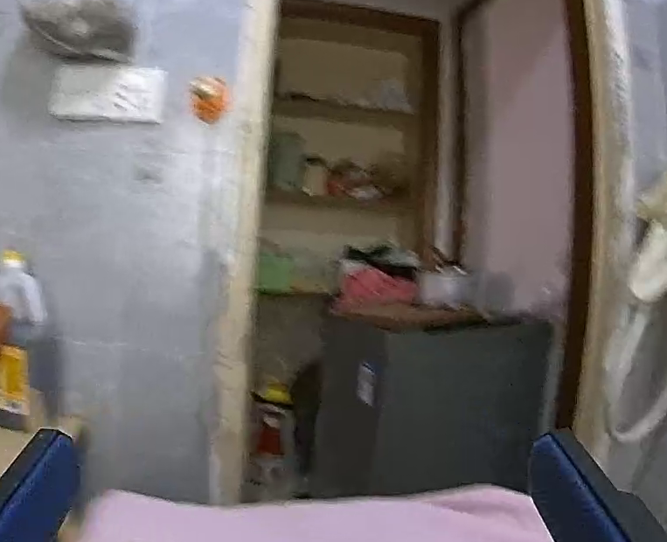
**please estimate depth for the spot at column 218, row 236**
Roughly 79.1 centimetres.

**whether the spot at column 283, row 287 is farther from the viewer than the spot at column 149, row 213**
yes

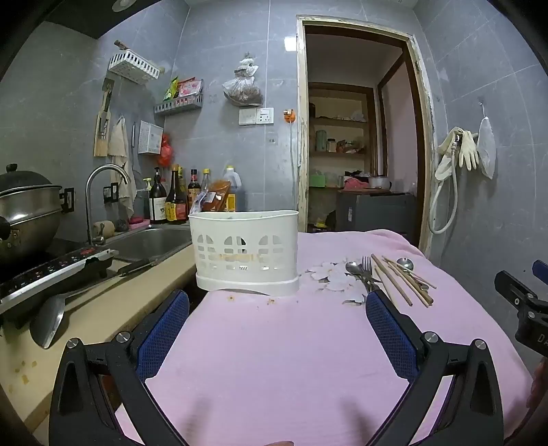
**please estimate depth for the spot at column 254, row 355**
Roughly 19.3 centimetres.

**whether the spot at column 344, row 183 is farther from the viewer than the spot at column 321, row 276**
yes

